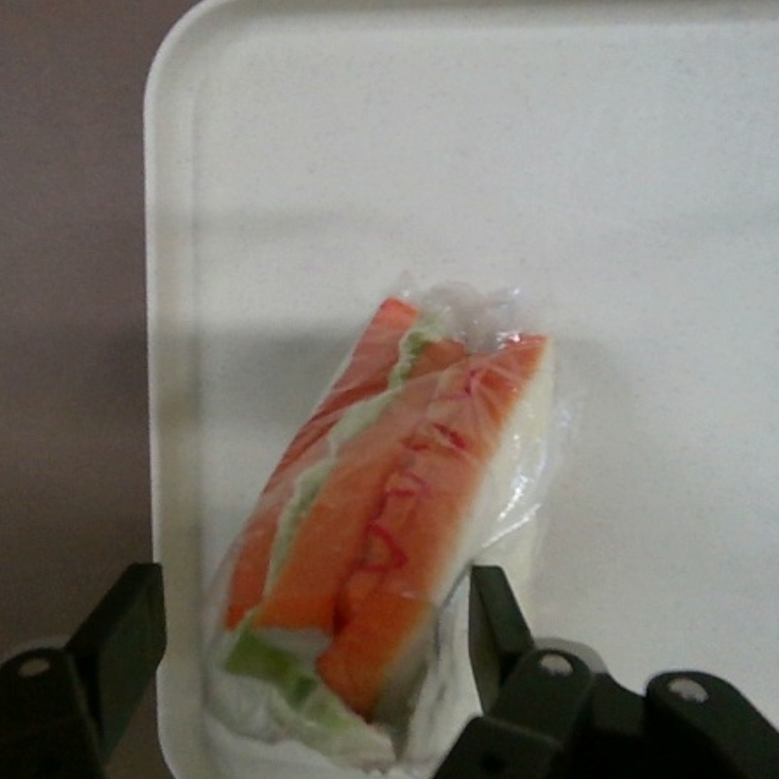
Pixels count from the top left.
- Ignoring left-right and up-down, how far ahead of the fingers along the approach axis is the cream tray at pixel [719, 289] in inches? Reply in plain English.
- 1.5 inches ahead.
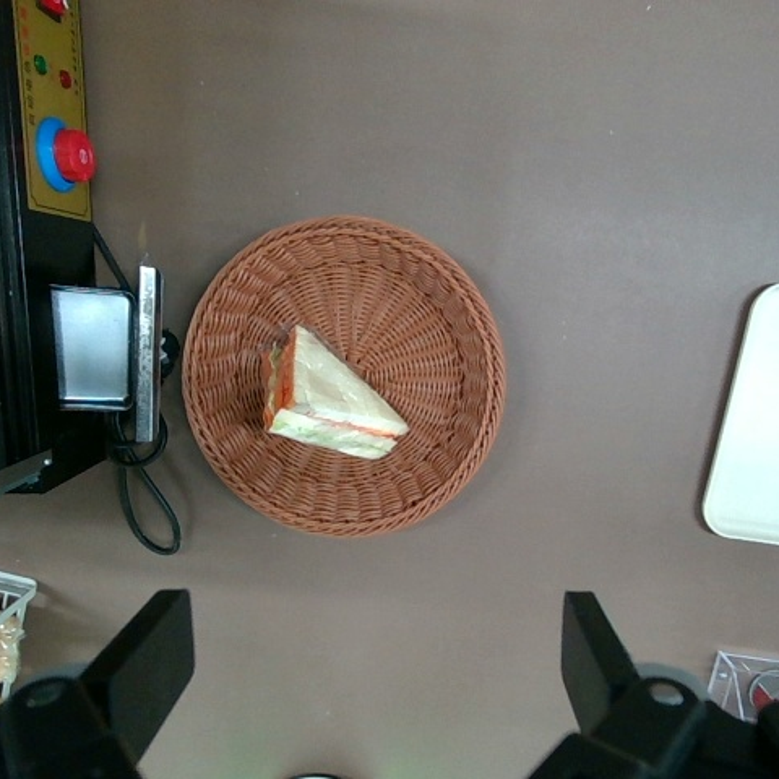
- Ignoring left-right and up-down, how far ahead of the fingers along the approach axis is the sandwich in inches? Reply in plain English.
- 14.3 inches ahead.
